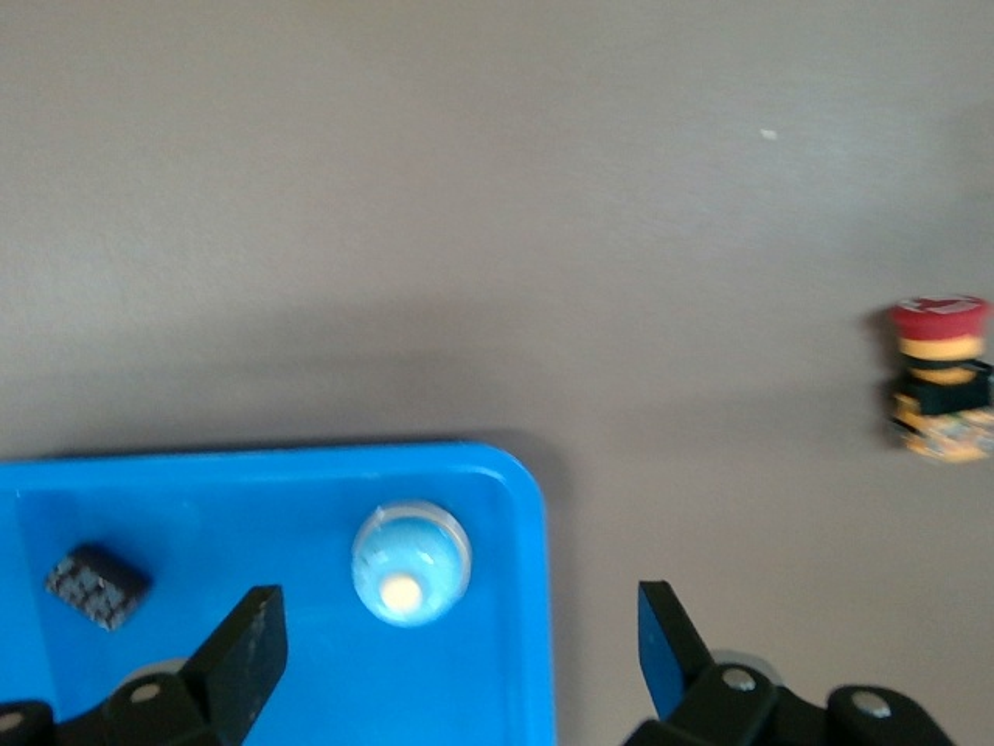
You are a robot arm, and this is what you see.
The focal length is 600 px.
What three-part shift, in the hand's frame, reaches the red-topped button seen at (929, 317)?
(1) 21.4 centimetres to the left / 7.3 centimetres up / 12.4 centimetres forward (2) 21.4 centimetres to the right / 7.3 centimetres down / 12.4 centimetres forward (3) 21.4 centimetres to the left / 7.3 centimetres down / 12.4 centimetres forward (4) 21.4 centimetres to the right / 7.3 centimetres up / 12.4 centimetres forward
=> 4
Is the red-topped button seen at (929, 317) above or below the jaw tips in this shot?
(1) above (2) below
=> 1
